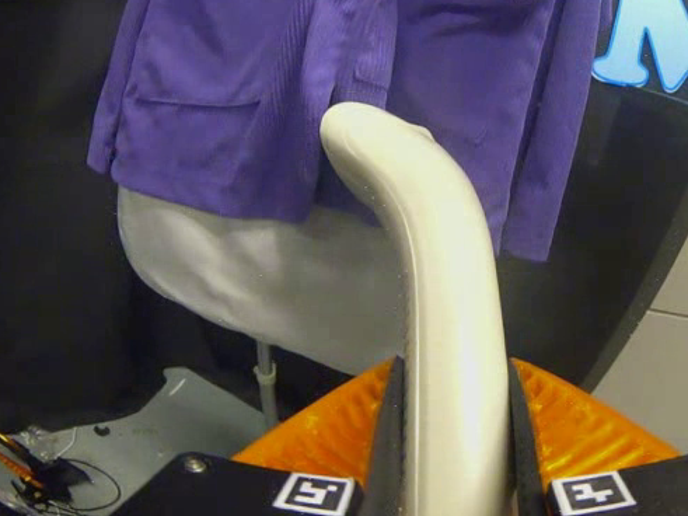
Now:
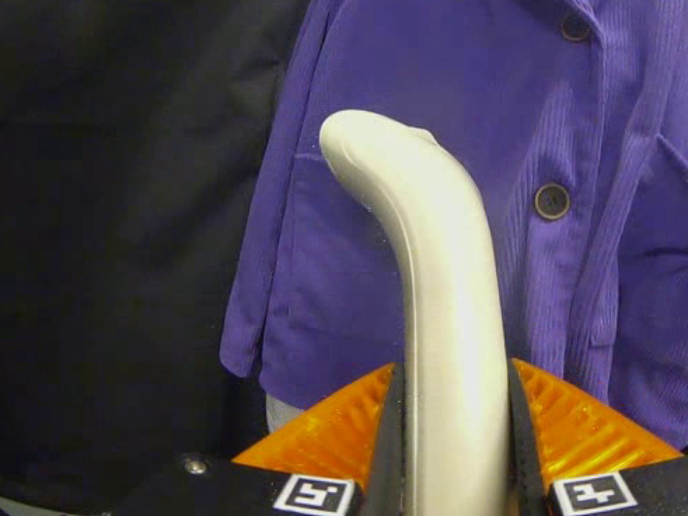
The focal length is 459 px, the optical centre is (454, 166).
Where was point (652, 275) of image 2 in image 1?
[433, 33]
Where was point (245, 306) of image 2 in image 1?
[109, 101]
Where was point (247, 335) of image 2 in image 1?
[107, 127]
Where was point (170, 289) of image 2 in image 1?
[81, 155]
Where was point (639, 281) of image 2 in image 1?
[421, 37]
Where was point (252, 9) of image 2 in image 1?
out of view
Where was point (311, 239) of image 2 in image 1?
[165, 25]
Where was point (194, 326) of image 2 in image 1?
[103, 192]
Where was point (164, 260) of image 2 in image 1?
[77, 126]
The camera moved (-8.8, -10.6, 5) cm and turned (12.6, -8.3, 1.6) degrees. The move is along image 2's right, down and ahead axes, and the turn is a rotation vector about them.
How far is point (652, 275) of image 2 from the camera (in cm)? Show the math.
Same point in image 1: (433, 33)
Lens distortion: too large to triangulate
Depth ≈ 24.0 cm
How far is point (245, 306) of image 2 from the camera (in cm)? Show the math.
Same point in image 1: (109, 101)
Lens distortion: too large to triangulate
Depth ≈ 29.5 cm
